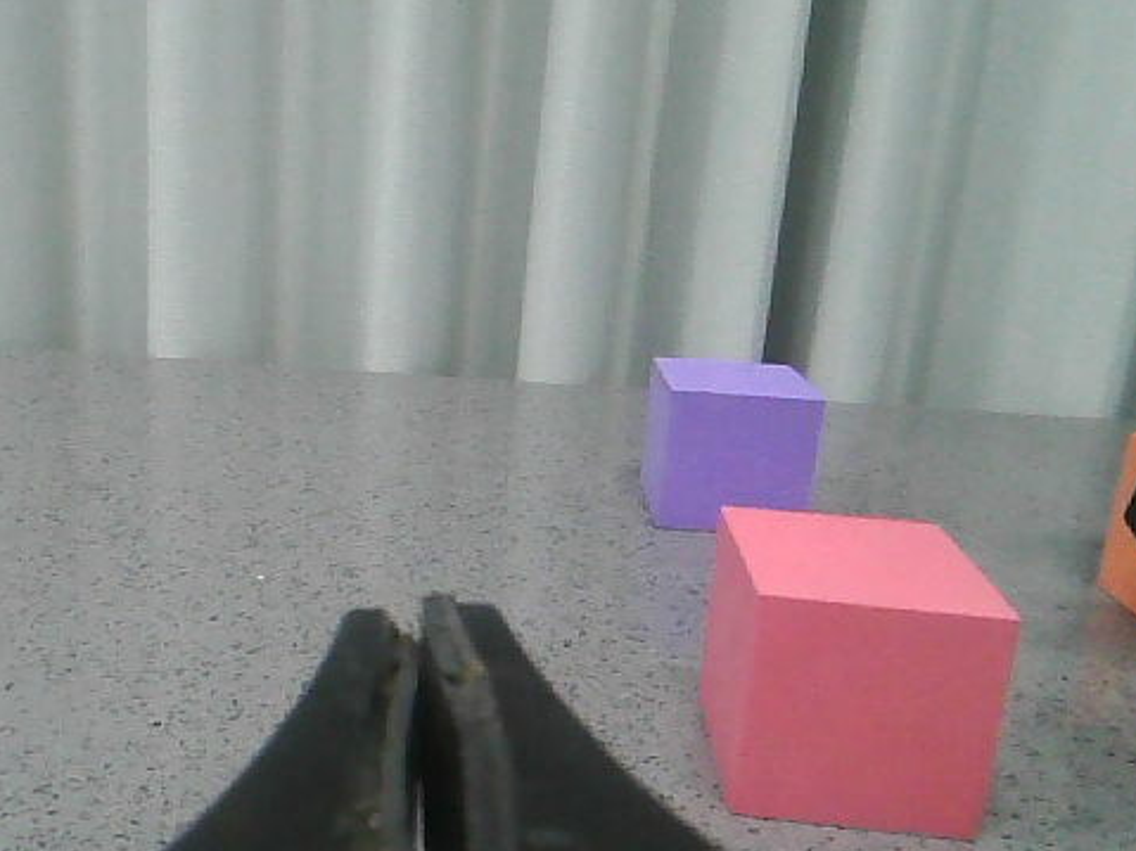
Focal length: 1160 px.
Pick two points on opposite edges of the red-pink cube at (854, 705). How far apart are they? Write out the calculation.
Actual size ≈ 8.2 cm
Edges: (841, 823), (875, 519)
Apparent size = √((875 - 841)² + (823 - 519)²) = 306 px
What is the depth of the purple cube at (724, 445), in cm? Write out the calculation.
Actual size ≈ 7.0 cm
Edges: (645, 439), (817, 454)
Apparent size = √((817 - 645)² + (454 - 439)²) = 173 px
Depth = focal length × actual size / apparent size = 1160 × 7.0 / 173 = 46.9 cm
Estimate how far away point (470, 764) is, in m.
0.089
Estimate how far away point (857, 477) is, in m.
0.562
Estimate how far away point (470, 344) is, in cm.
74.8
